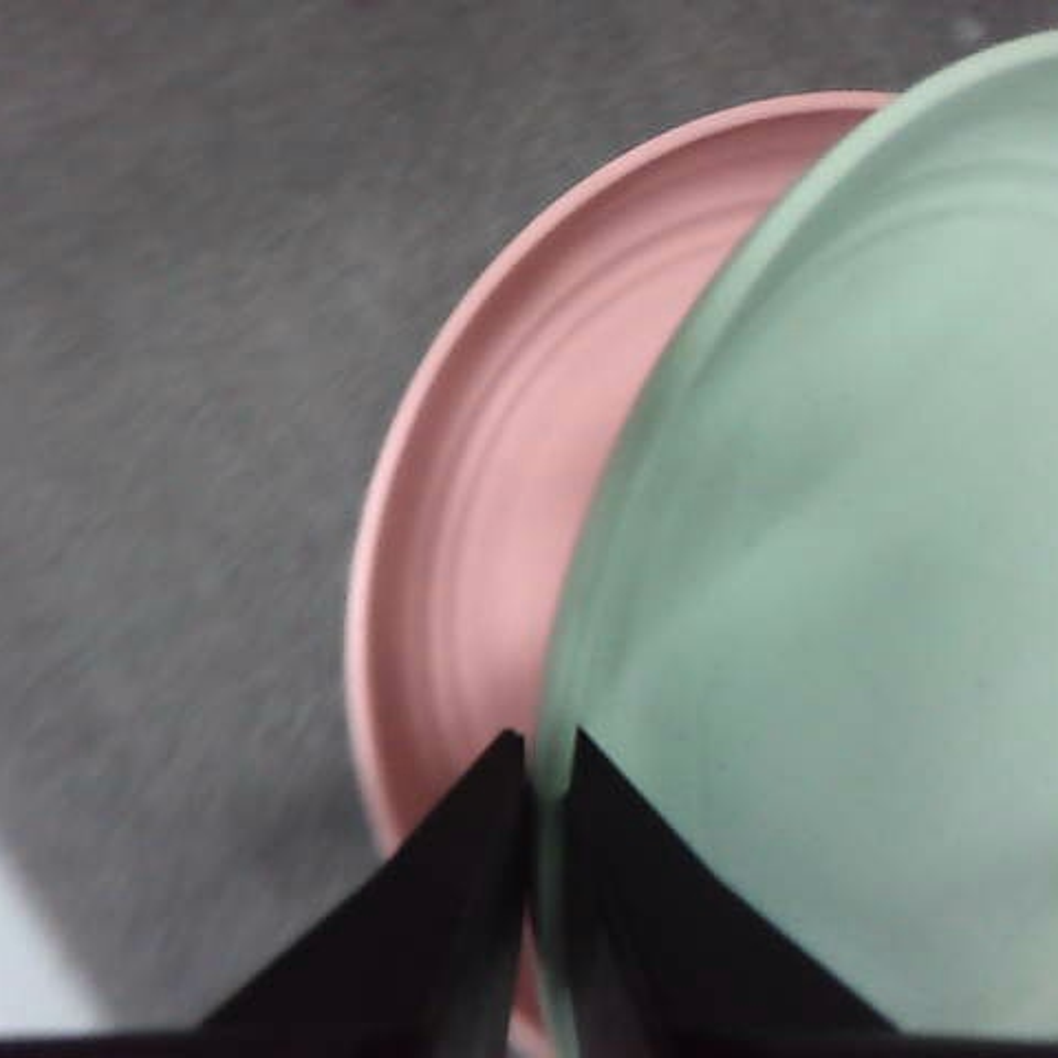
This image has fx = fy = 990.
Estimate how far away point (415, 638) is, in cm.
19.0
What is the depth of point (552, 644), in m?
0.10
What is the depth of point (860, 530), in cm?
12.1
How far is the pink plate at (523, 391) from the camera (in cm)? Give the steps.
Actual size ≈ 13.8 cm
Opposite edges: (357, 764), (719, 112)
Size in the image = √((719 − 357)² + (764 − 112)²) = 746 px
Distance from the camera = focal length × actual size / size in the image = 990 × 13.8 / 746 = 18.3 cm
